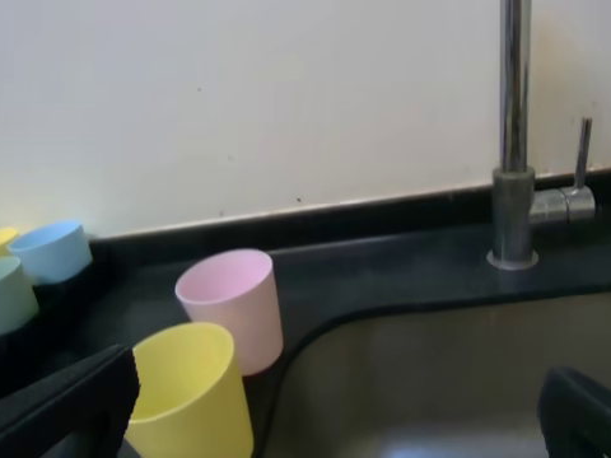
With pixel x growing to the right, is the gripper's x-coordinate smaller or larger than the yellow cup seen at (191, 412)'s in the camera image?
Larger.
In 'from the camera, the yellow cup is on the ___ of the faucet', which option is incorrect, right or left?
Right.
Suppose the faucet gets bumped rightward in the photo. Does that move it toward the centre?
No.
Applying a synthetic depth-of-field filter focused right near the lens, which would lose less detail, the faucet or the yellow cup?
The yellow cup.
